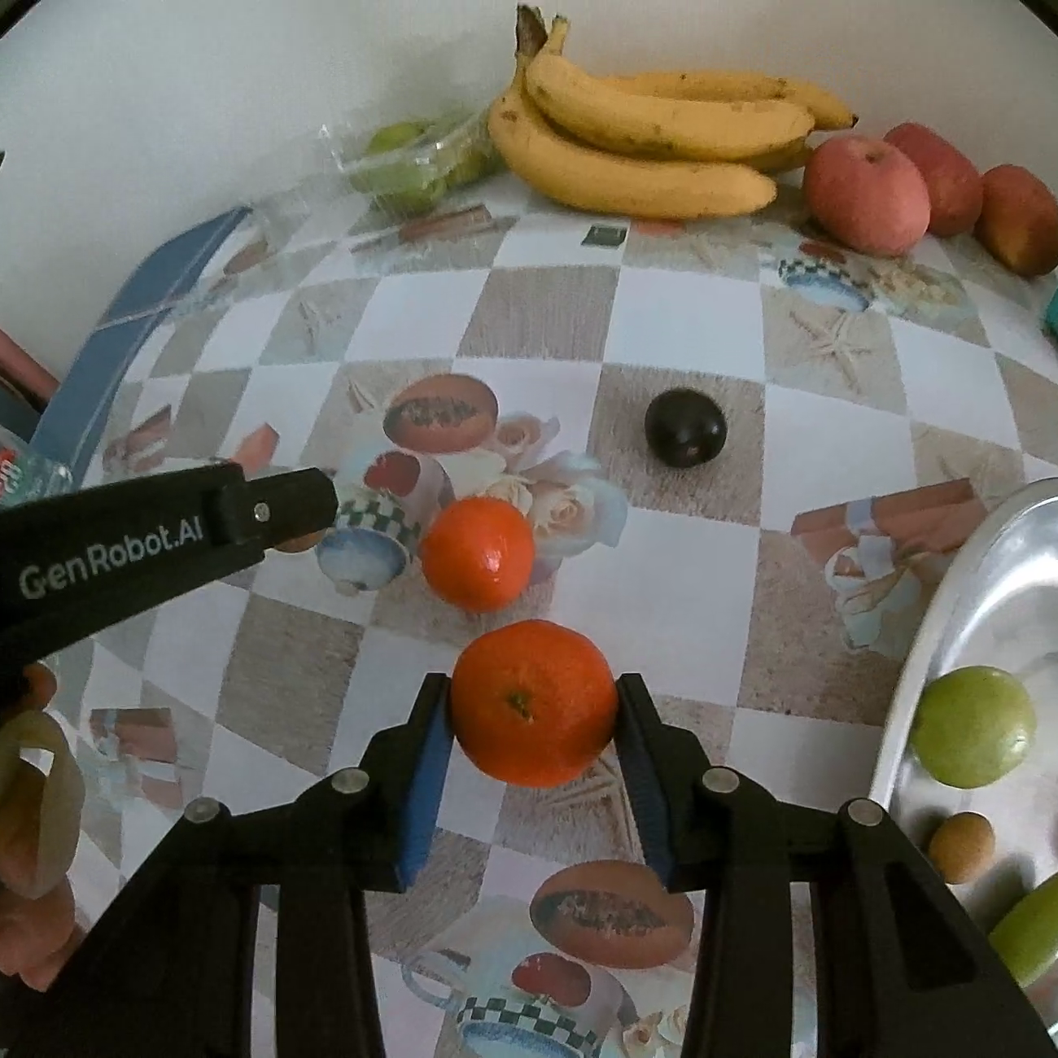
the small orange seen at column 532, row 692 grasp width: 37 mm
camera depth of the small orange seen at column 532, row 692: 101 mm
